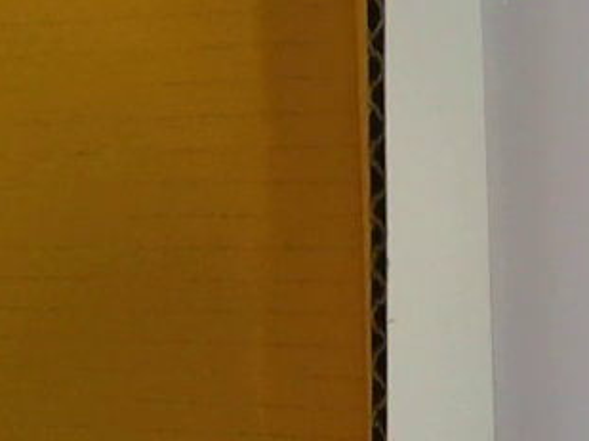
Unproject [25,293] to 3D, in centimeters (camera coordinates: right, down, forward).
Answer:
(-4.4, 1.2, 12.7)

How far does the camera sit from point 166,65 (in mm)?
118

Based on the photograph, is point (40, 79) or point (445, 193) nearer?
point (40, 79)

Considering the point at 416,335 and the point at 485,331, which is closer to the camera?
the point at 416,335

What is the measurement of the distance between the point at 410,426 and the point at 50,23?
11.79 inches

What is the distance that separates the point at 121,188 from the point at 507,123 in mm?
334

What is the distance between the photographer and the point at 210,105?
11.6cm

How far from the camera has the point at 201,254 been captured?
11.8 centimetres

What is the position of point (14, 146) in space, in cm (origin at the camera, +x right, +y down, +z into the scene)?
(-4.5, -1.2, 12.7)

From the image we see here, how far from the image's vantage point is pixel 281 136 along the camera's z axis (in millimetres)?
112

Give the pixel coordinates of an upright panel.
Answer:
[60, 167]

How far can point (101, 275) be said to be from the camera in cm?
12.4

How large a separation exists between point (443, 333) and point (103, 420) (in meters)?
0.29

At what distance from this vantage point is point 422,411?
14.99 inches

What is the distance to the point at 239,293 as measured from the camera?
0.383ft

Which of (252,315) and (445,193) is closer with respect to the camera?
(252,315)

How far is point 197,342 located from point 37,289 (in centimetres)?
2.9

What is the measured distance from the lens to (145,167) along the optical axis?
120 mm
